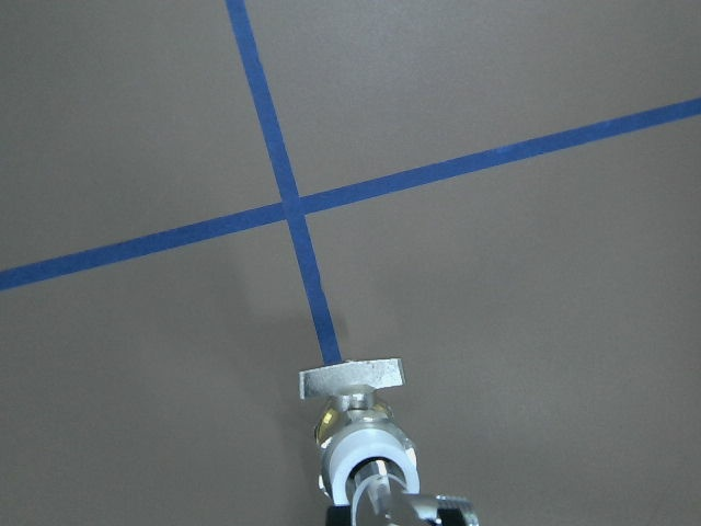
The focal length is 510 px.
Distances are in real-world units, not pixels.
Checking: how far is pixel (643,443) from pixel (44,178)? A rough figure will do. Just about 0.37 meters.
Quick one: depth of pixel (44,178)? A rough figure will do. The camera is 0.27 meters from pixel (44,178).
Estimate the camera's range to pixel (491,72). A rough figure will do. About 0.29 meters.
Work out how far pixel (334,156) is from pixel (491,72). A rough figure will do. I'd say 0.10 meters.
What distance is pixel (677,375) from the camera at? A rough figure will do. Maybe 0.30 meters.
